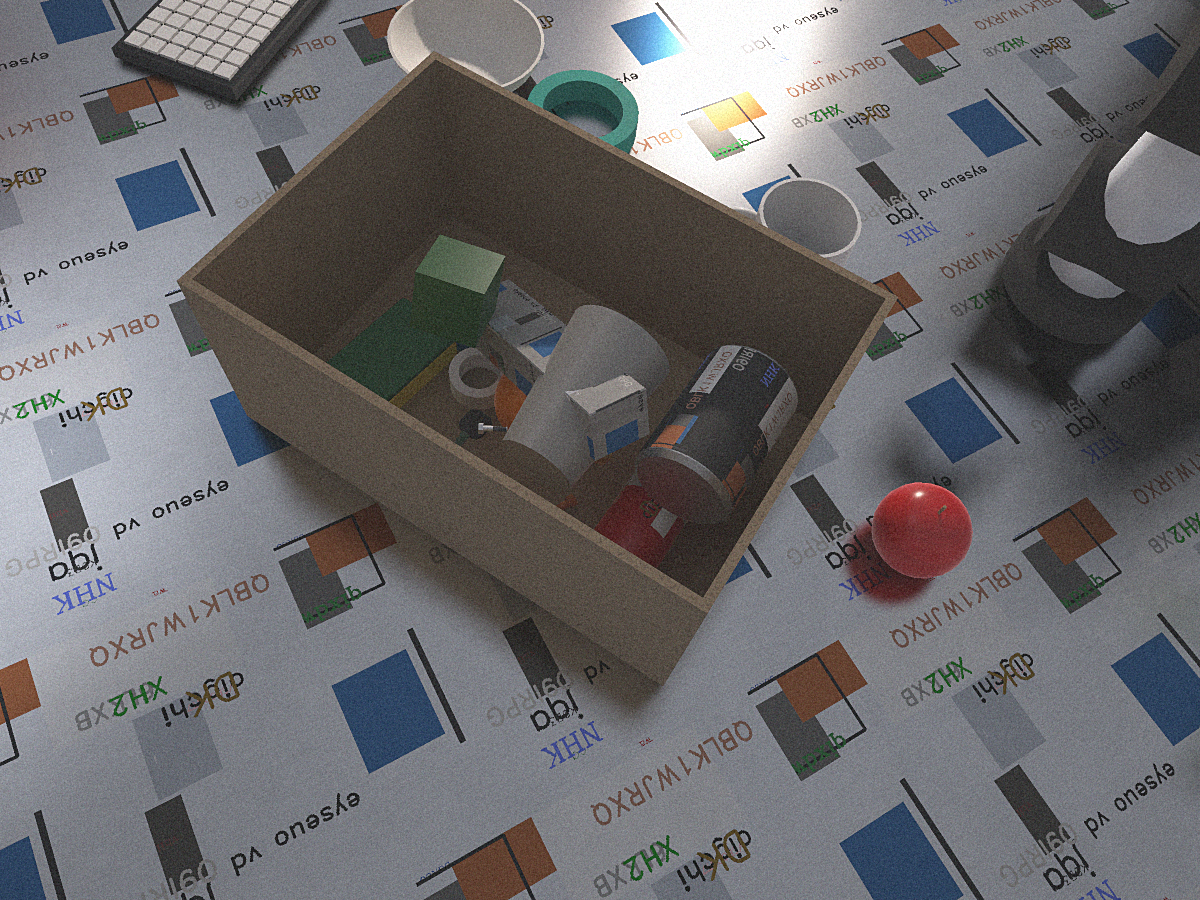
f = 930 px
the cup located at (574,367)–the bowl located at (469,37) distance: 50.4 cm
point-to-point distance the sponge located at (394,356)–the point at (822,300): 32.6 cm
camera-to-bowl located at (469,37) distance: 92.7 cm
